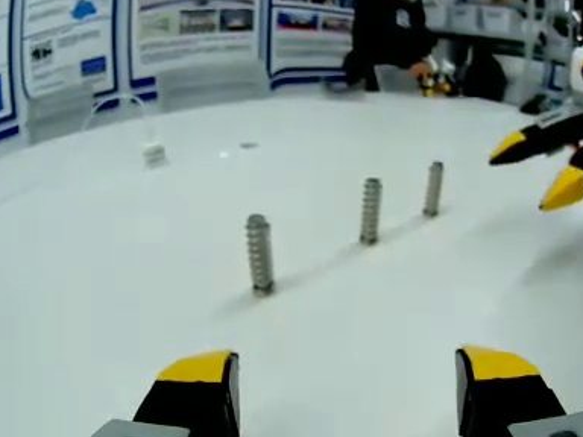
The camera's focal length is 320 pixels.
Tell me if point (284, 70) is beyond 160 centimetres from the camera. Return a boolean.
True

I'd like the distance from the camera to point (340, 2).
224.0 centimetres

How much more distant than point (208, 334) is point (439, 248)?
7.1 centimetres

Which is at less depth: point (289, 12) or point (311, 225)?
Point (311, 225)

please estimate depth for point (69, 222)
32.2 centimetres

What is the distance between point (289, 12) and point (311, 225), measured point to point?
236.1 centimetres

